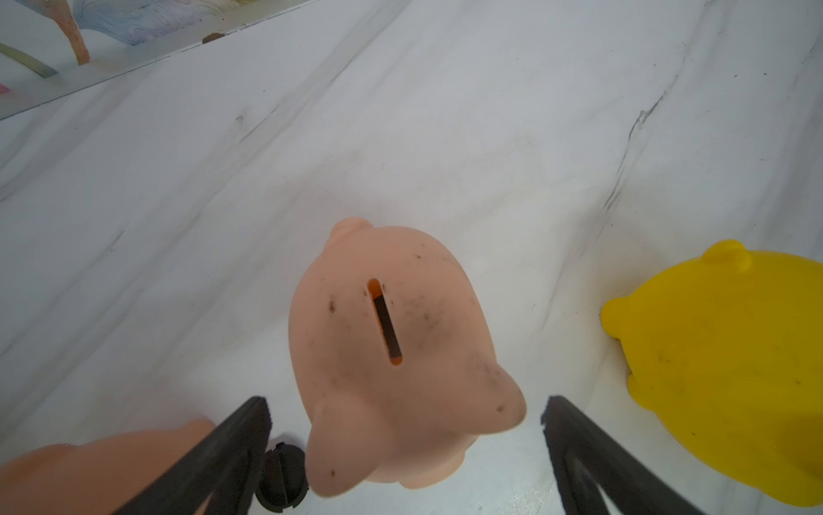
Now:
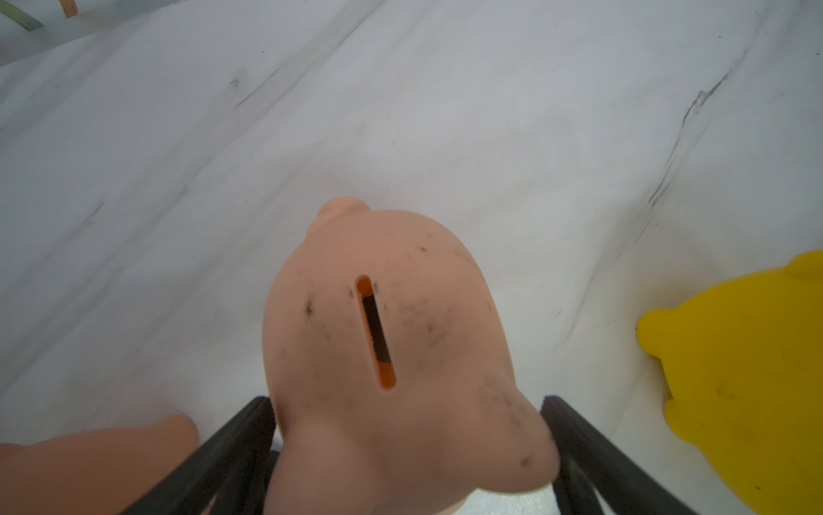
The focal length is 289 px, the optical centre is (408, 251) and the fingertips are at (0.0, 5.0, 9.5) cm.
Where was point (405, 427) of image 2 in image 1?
[408, 389]
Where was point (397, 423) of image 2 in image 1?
[402, 387]
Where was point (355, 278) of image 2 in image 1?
[367, 281]
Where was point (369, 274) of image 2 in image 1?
[378, 277]
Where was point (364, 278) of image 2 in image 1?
[374, 281]
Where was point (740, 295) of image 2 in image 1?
[671, 280]
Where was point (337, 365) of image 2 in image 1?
[354, 347]
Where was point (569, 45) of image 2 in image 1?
[531, 75]
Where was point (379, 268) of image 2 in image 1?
[385, 272]
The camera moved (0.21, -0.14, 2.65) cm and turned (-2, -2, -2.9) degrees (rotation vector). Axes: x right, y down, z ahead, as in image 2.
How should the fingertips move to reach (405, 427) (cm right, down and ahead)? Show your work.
Same point in image 1: (408, 389)
Lens distortion: small
Corrected for the turn = (408, 389) rotated by (2, 2, 2.9) degrees = (411, 377)
Parallax in y = 377 - 427 = -50 px
Pixels from centre = 377 - 251 = 126 px
Depth = (focal length · move down - pixels from centre · move ahead) / parallax = (289 · (-0.14) - 126 · 2.65) / (-50) = (-40.46 - 333.9) / (-50) = -374.36 / (-50) = 7.5 cm
Right of the camera ≈ -0.1 cm
Down from the camera ≈ 4.3 cm
Offset = (right, down, depth) - fingertips = (-0.1, 4.3, 7.5) - (0.0, 5.0, 9.5) = (-0.1, -0.7, -2.0) cm
Would the fingertips close on that exact spot? maybe
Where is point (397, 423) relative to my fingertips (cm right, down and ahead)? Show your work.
Same point in image 1: (402, 387)
Lens distortion: small
Corrected for the turn = (402, 387) rotated by (2, 2, 2.9) degrees = (406, 375)
Parallax in y = 375 - 423 = -48 px
Pixels from centre = 375 - 251 = 124 px
Depth = (focal length · move down - pixels from centre · move ahead) / parallax = (289 · (-0.14) - 124 · 2.65) / (-48) = (-40.46 - 328.6) / (-48) = -369.06 / (-48) = 7.7 cm
Right of the camera ≈ -0.3 cm
Down from the camera ≈ 4.3 cm
Offset = (right, down, depth) - fingertips = (-0.3, 4.3, 7.7) - (0.0, 5.0, 9.5) = (-0.3, -0.7, -1.8) cm
Would the fingertips close on that exact spot? maybe
